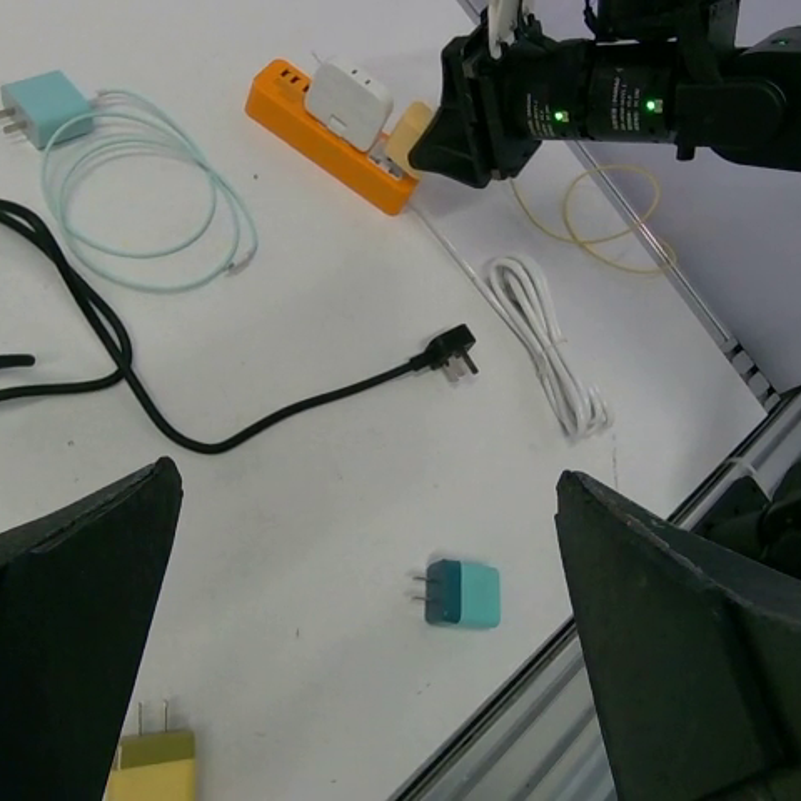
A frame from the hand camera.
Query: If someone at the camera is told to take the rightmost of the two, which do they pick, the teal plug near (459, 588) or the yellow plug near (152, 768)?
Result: The teal plug.
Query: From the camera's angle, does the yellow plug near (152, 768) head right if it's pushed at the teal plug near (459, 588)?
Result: Yes.
